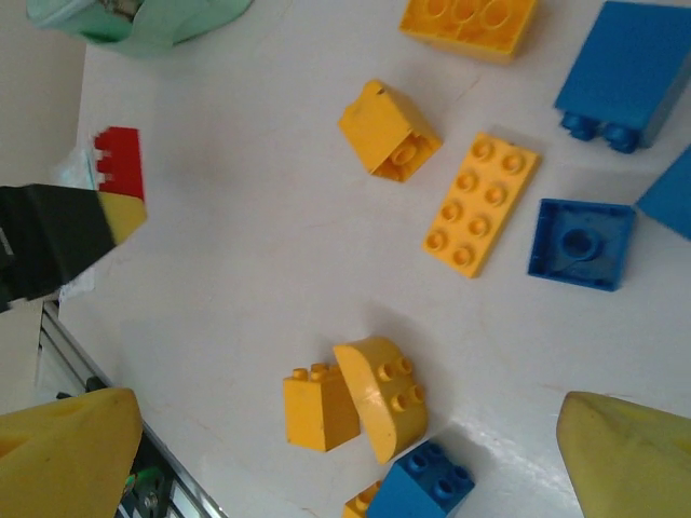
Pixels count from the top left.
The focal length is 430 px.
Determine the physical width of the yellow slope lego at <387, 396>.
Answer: 35 mm
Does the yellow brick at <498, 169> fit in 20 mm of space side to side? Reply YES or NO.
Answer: NO
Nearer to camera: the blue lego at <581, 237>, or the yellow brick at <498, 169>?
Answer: the blue lego
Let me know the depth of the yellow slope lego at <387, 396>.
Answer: 209 mm
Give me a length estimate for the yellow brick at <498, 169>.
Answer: 62 mm
